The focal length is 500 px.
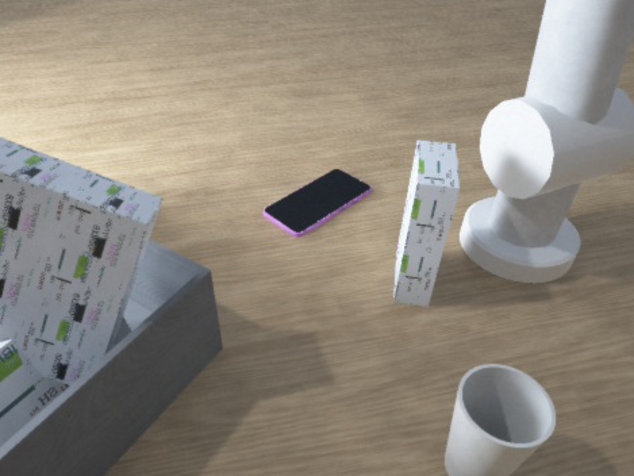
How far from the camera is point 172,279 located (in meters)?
0.499

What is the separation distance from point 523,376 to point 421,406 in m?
0.125

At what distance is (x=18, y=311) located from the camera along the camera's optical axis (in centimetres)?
39.3

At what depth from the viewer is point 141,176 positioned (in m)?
0.785

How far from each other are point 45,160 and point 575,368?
1.795 ft

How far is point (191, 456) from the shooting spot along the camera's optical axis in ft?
1.475

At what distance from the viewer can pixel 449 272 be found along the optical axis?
64.3 centimetres

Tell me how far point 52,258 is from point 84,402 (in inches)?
4.46

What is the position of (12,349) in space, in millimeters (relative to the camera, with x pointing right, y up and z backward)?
(-254, -93, -405)

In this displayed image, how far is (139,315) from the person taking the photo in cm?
56.8

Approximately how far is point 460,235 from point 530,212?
10.7 cm

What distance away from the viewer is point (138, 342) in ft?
1.336

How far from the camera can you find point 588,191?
30.94 inches

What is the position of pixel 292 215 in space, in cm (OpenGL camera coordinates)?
(-3.5, 3.1, -70.8)

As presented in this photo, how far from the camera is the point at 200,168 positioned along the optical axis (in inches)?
31.77

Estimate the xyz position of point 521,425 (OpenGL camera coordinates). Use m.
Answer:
(0.167, -0.155, -0.421)
